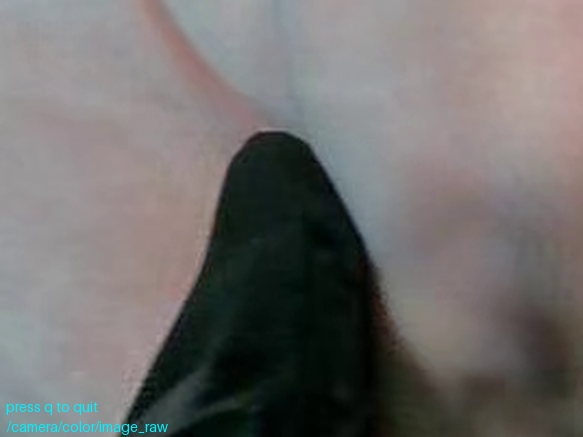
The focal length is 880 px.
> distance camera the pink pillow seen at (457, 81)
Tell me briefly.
Approximately 2.5 in.
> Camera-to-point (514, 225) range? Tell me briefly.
Close to 2.4 in.
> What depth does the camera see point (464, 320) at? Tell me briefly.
I'd estimate 2.6 in.
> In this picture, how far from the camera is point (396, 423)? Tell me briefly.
2.9 in from the camera.
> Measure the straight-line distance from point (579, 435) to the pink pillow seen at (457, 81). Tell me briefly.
1.1 in
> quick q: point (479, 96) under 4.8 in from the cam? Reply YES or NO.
YES
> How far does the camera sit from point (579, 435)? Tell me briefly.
2.6 in or so.
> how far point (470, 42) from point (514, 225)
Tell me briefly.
roughly 0.5 in
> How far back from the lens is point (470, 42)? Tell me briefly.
Point (470, 42) sits about 2.4 in away.
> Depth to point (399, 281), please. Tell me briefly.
Estimated at 2.7 in.
